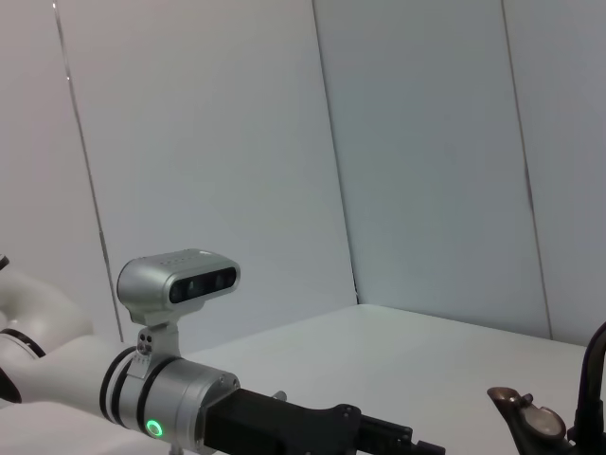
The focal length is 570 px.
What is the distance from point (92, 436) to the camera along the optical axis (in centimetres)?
60.6

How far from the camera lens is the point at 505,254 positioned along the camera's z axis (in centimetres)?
71.4

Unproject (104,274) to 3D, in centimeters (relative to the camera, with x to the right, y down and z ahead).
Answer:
(-28.9, 6.4, 81.4)

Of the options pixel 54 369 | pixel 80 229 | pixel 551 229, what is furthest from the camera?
pixel 80 229

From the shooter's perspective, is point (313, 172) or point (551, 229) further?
point (313, 172)

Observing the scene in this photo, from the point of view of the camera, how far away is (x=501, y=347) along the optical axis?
0.68 metres

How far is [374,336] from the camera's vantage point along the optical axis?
80.2cm

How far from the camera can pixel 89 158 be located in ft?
2.62

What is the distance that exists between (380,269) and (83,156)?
1.580 ft

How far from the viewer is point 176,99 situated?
84.9 centimetres

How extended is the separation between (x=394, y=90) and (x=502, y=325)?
1.160 feet

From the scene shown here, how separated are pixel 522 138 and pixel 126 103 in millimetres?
531

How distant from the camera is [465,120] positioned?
2.358ft

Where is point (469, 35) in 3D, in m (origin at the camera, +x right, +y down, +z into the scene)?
(0.189, -0.229, 0.685)

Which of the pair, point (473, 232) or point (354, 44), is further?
point (354, 44)

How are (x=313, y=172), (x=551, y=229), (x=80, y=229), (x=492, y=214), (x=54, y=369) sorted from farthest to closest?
1. (x=313, y=172)
2. (x=80, y=229)
3. (x=492, y=214)
4. (x=551, y=229)
5. (x=54, y=369)

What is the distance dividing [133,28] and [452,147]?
1.551ft

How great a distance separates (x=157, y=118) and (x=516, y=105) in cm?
49.1

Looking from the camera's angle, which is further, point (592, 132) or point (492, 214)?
point (492, 214)

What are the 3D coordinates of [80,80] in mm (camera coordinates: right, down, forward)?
(-311, -202, 788)

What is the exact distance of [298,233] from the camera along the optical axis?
0.95 metres

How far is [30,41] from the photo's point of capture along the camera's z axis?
0.76 meters

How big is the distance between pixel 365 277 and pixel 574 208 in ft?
1.38
